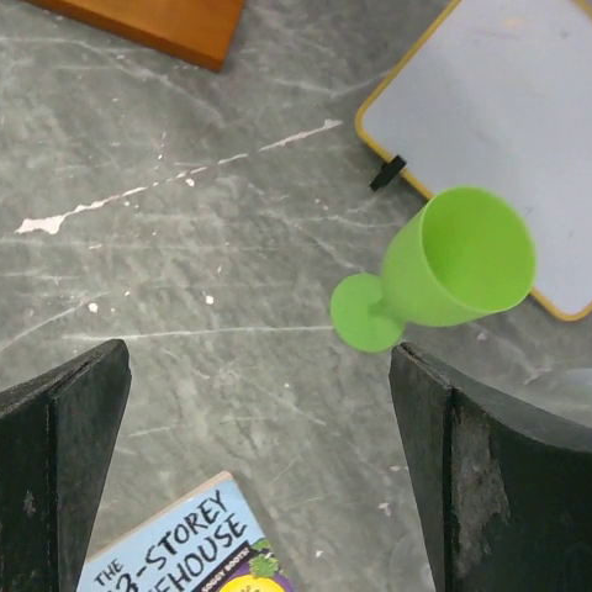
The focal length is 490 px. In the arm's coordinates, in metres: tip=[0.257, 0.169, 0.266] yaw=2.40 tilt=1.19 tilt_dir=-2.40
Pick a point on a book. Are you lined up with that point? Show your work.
Book: at (204, 545)
Where the gripper would land if it went straight down: (198, 404)
Offset right in the picture ≈ 0.008 m
Offset up in the picture ≈ -0.100 m
Picture right, in the arm's axes = (cos(yaw), sin(yaw)) = (cos(2.40), sin(2.40)) = (-0.737, 0.675)
Picture up, in the arm's axes = (-sin(yaw), cos(yaw)) = (-0.675, -0.737)
Move = offset right × picture right + offset up × picture up = 0.008 × (-0.737, 0.675) + (-0.100) × (-0.675, -0.737) = (0.062, 0.079) m
Target = tip + move = (0.257, 0.169) + (0.062, 0.079) = (0.319, 0.248) m
Distance to move = √(0.062² + 0.079²) = 0.100 m
Lined up (within 0.02 m)? 0.100 ≥ 0.02, so no
